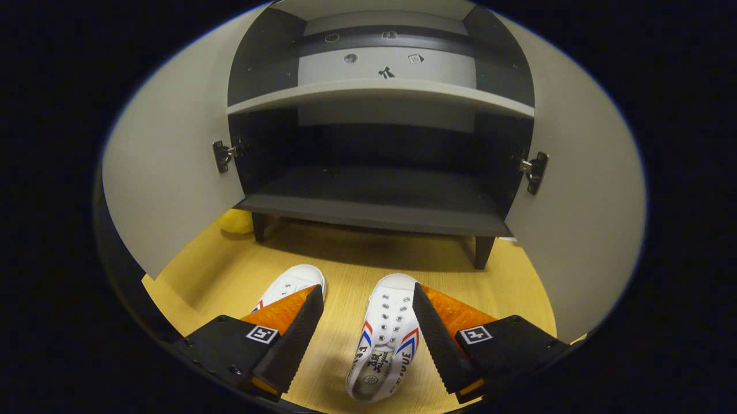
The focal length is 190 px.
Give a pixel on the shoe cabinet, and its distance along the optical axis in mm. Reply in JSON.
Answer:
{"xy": [368, 203], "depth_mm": 279}

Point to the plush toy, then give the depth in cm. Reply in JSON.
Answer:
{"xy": [236, 221], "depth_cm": 32.9}

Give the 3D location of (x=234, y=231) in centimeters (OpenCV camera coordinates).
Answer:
(-31.8, 5.4, 33.9)

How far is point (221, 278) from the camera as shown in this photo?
0.25 m

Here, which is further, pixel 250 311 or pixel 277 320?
pixel 250 311

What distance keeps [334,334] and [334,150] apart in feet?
1.59

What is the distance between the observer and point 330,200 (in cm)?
28.6

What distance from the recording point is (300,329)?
0.262 ft

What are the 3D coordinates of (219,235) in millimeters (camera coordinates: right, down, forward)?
(-397, 73, 358)

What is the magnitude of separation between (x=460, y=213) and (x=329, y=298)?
249 mm

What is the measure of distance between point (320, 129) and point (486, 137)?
0.43 m

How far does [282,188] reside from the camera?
32.7cm

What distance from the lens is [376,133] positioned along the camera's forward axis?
0.45 meters

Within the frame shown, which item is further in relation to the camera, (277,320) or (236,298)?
(236,298)

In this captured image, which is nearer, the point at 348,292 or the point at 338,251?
the point at 348,292

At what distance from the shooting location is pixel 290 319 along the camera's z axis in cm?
8.4

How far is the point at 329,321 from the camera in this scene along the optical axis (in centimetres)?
21.3

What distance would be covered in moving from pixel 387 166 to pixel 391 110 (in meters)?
0.18

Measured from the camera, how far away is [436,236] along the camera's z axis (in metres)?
0.38
